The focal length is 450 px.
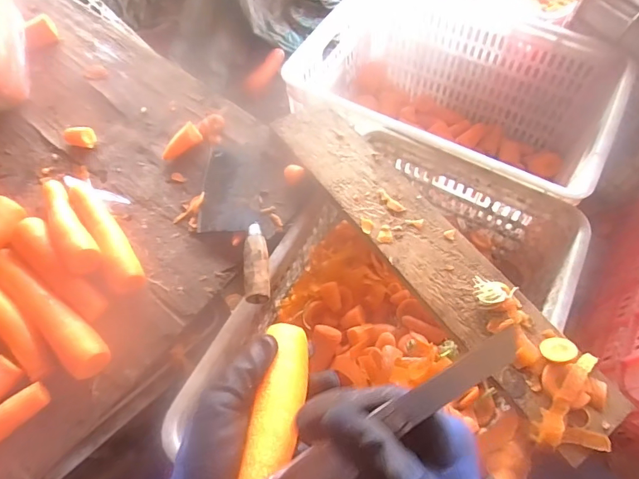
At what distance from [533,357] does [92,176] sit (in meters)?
0.61

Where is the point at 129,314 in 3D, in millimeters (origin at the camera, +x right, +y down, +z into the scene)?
(-218, 87, 520)

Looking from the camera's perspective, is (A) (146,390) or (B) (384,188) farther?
(B) (384,188)

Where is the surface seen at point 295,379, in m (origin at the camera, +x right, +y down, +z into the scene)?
(-0.017, 0.103, 0.333)

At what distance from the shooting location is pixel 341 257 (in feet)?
2.27

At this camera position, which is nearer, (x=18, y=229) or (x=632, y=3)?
(x=18, y=229)

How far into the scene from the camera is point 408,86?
102.1 centimetres

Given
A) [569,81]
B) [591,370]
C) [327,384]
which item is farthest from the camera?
[569,81]

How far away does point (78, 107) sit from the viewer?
0.68 meters

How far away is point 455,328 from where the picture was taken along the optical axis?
0.52 m

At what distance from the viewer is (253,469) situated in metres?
0.28

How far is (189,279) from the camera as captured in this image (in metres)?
0.56

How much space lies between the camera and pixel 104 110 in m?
0.68

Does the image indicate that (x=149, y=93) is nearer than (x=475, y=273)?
No

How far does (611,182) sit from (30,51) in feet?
3.53

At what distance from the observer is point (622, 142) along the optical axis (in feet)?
2.66

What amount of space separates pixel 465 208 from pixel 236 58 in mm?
705

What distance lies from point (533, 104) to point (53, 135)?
87.0 cm

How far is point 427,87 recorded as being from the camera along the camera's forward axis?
100.1 centimetres

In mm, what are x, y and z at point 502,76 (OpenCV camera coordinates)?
(371, -331, 888)

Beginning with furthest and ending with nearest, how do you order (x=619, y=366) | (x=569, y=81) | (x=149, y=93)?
(x=569, y=81)
(x=149, y=93)
(x=619, y=366)

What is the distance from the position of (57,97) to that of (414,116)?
0.70 m

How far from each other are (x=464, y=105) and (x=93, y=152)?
0.76 meters
